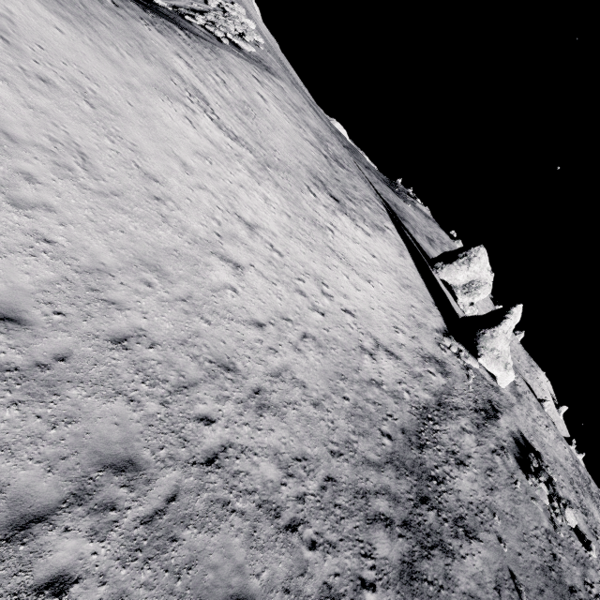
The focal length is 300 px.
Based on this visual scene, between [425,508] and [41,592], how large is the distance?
13.8 m

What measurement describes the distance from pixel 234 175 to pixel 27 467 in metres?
14.5

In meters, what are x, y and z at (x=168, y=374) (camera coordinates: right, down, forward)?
(-3.77, 2.13, 8.58)

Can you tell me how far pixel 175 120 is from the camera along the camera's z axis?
557 inches

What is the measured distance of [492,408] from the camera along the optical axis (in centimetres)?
2452

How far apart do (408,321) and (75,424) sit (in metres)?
21.8

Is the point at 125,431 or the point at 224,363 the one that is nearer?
the point at 125,431

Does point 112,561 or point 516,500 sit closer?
point 112,561

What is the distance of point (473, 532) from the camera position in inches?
575

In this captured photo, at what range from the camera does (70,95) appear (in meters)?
10.2

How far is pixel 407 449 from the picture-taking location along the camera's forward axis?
15.0 m

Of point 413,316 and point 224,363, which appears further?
point 413,316

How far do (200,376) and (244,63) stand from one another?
27565mm

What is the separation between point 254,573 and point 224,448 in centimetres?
300

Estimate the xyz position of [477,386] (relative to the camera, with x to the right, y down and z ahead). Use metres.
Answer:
(14.92, 7.28, 25.19)

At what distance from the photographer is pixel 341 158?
3506 cm

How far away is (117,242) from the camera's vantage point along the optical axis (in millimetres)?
9336

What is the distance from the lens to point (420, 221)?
7906 cm

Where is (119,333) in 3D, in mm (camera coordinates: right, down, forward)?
(-4874, 899, 8102)

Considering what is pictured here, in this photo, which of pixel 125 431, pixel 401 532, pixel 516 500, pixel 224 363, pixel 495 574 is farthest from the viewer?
pixel 516 500

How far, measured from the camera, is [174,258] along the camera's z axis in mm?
10828

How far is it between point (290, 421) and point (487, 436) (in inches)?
699

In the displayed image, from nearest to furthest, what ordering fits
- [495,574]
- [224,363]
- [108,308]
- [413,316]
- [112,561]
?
[112,561] → [108,308] → [224,363] → [495,574] → [413,316]
